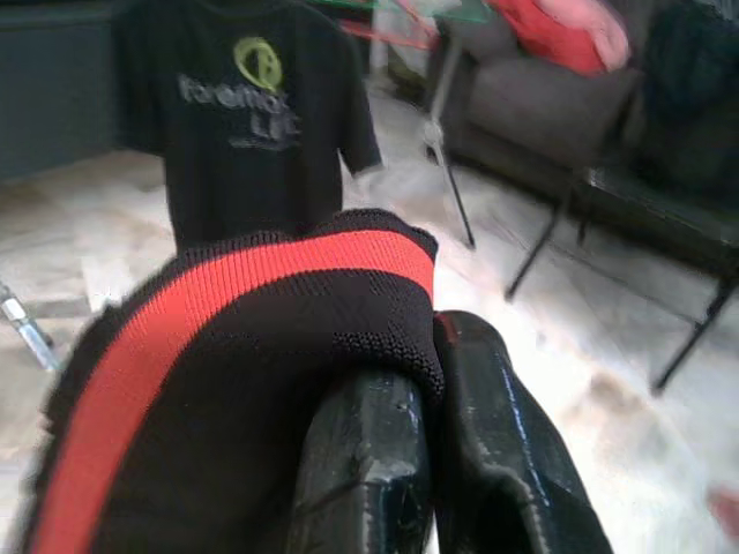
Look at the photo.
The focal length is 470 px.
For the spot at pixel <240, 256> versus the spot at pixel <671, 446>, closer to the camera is the spot at pixel <240, 256>.
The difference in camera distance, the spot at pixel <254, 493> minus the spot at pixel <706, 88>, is -78 centimeters.
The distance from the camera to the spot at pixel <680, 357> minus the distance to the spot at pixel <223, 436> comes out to 99 centimeters.
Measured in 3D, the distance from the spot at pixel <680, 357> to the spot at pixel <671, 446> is 20 centimeters.
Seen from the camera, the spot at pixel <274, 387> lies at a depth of 7 centimeters.
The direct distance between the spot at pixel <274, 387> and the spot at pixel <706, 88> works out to 107 centimeters.
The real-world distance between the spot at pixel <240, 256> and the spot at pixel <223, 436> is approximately 3 centimeters.
